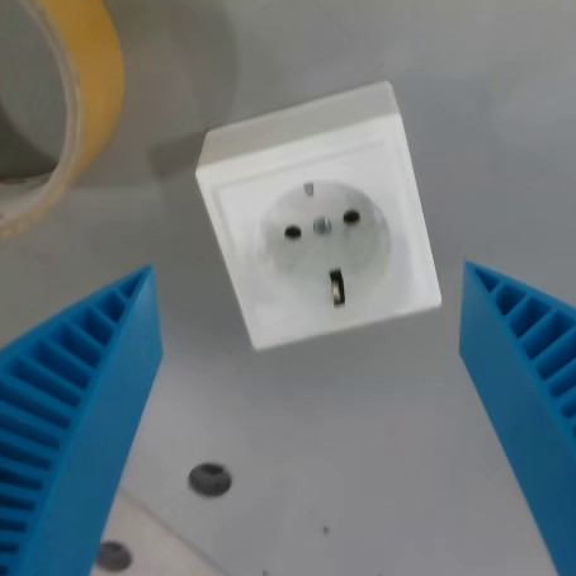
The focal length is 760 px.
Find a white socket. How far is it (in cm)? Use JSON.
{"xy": [310, 192], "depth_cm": 22.6}
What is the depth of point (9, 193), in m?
0.26
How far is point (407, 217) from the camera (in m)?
0.22
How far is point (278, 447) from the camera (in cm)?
31.7
